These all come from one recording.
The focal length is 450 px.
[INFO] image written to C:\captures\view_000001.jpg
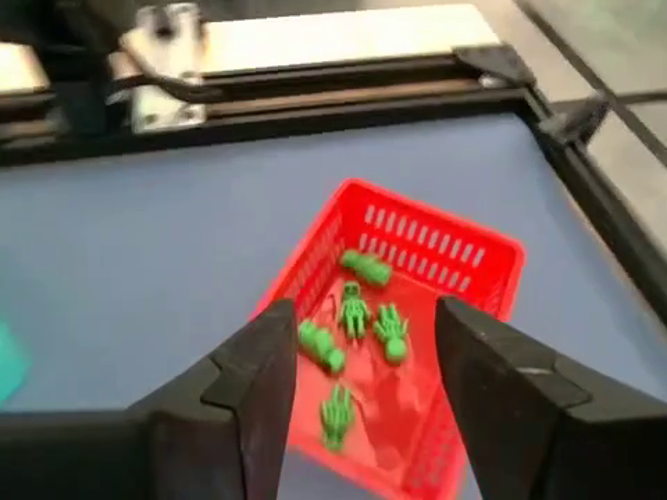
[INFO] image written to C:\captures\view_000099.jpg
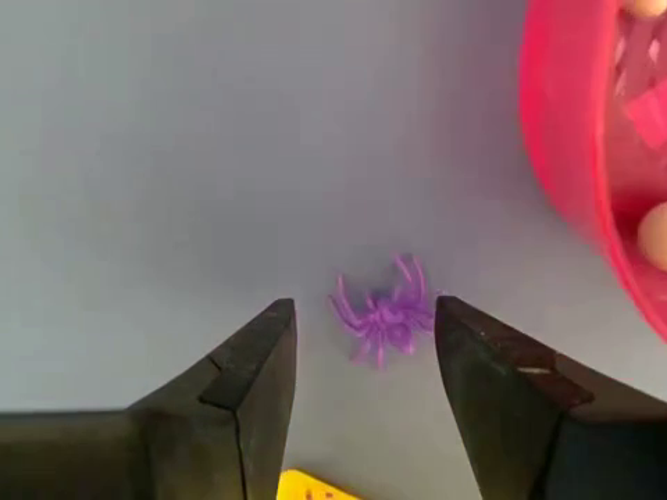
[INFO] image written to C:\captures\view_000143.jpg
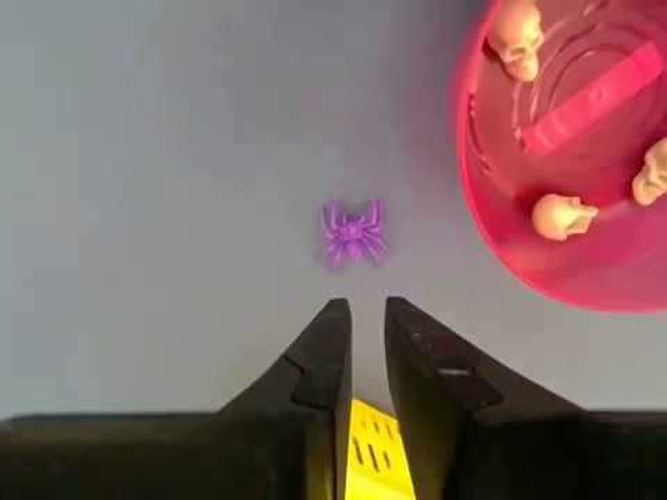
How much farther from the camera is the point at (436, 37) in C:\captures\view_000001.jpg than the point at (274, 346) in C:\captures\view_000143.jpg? 30.1 centimeters
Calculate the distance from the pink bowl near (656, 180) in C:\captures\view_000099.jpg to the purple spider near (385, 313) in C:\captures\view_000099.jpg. 7.3 centimeters
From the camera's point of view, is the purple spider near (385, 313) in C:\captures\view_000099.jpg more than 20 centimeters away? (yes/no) no
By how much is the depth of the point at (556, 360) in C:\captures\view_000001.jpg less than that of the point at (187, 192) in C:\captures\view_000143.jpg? 9.0 centimeters
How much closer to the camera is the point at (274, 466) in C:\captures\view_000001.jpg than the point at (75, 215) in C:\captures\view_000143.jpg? 8.5 centimeters
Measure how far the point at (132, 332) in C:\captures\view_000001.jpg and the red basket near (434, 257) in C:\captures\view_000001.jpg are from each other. 19.4 centimeters
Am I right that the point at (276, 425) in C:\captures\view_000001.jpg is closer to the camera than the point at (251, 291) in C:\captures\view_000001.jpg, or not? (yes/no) yes
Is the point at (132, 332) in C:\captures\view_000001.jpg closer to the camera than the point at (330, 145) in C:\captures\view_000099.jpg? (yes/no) no
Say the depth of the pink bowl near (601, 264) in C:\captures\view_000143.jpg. 15.3 centimeters
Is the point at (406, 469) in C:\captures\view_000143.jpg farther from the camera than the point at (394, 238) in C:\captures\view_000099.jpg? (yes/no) yes
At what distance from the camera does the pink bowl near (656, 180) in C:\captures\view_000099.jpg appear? 11.0 centimeters
